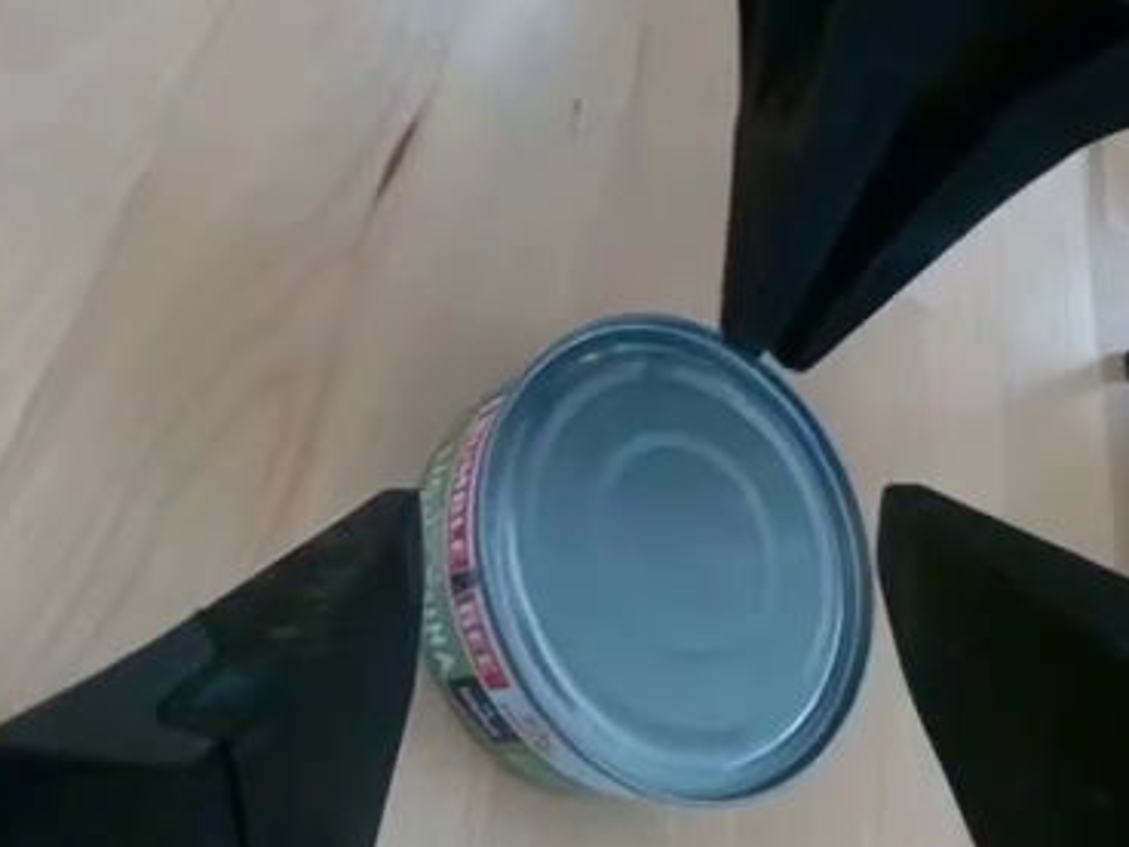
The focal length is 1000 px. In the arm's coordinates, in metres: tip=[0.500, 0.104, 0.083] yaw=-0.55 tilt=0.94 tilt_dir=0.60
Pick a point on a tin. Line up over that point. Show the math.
Tin: pixel (658, 550)
Going straight down, the gripper lands at: (381, 675)
Gap right in the picture ≈ 0.036 m
Gap up in the picture ≈ 0.018 m
Picture right, in the arm's axes = (cos(yaw), sin(yaw)) = (cos(-0.55), sin(-0.55)) = (0.853, -0.523)
Picture up, in the arm's axes = (-sin(yaw), cos(yaw)) = (0.523, 0.853)
Move = gap right · picture right + gap up · picture up = 0.036 · (0.853, -0.523) + 0.018 · (0.523, 0.853) = (0.040, -0.003) m
New position = tip + move = (0.500, 0.104) + (0.040, -0.003) = (0.540, 0.101) m
Distance to move = √(0.040² + (-0.003)²) = 0.040 m
Lined up to begin with (within 0.02 m)? 0.040 ≥ 0.02, so no
